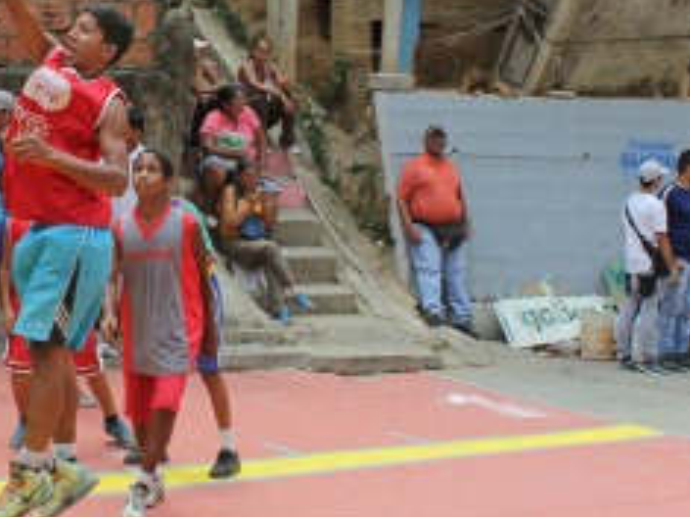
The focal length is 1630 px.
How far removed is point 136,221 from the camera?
310 inches

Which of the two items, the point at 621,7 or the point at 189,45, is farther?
the point at 621,7

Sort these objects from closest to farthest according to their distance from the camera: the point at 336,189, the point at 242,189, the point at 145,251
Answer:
the point at 145,251
the point at 242,189
the point at 336,189

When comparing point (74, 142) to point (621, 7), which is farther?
point (621, 7)

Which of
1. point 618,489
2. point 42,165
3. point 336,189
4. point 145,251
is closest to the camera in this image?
point 42,165

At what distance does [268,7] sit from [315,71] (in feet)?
3.19

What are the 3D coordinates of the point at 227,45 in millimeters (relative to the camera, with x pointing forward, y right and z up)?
(17008, -1228, 2229)

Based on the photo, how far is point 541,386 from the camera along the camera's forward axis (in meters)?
13.1

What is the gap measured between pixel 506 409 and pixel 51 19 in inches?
188

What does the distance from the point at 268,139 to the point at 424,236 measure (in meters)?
2.02

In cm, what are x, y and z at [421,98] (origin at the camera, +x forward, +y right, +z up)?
(1577, 72, 154)

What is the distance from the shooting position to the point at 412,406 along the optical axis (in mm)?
11632

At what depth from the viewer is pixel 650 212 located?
1407cm

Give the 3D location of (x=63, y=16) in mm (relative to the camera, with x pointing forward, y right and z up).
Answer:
(13042, -2280, 1966)

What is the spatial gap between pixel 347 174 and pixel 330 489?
311 inches

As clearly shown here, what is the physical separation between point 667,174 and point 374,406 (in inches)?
239

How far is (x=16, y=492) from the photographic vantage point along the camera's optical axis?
20.0ft

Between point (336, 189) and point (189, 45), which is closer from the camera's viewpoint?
point (189, 45)

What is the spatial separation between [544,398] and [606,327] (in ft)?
9.10

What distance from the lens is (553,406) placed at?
12089mm

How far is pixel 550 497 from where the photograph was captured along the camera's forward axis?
349 inches

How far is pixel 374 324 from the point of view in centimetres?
1389

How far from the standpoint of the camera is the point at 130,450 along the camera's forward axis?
29.5ft
